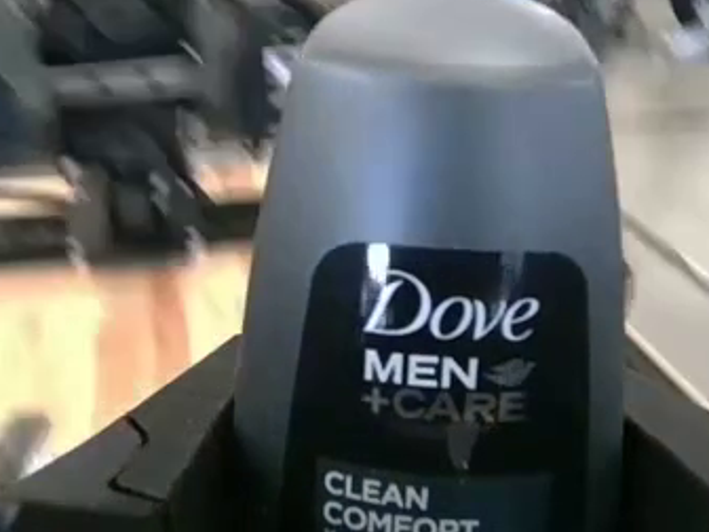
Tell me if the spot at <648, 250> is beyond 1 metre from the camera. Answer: Yes.
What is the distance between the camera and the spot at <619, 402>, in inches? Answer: Approximately 3 inches.
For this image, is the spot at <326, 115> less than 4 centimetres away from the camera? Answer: No.
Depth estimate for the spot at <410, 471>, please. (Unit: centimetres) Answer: 7 centimetres.
